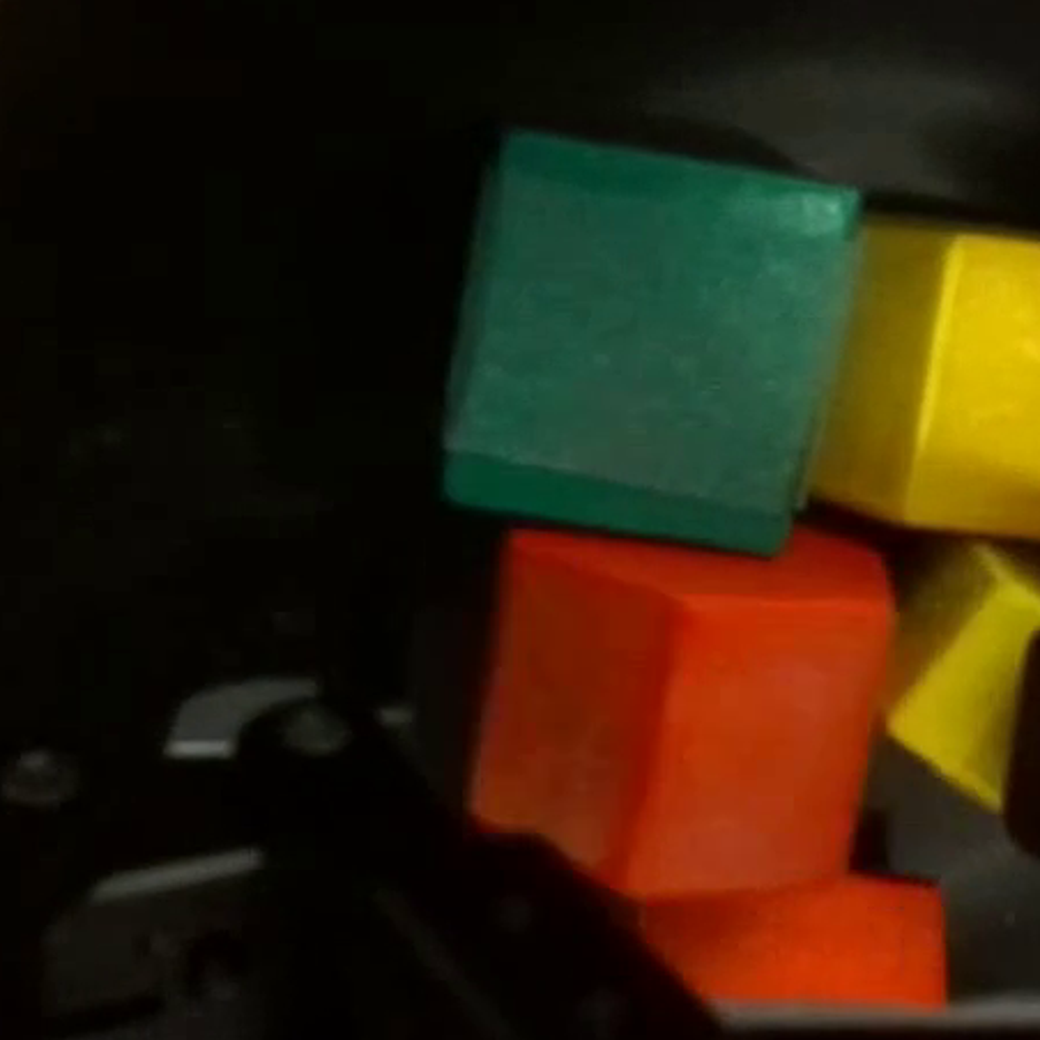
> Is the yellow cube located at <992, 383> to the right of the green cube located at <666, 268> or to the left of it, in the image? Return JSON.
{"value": "right"}
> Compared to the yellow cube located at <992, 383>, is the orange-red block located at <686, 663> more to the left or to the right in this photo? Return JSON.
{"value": "left"}
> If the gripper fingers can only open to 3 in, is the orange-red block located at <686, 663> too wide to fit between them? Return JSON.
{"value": false}
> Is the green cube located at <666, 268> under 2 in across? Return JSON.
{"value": true}
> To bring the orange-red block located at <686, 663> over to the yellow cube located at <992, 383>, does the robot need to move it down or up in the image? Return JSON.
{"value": "up"}
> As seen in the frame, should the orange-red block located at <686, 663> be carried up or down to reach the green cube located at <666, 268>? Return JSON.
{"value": "up"}
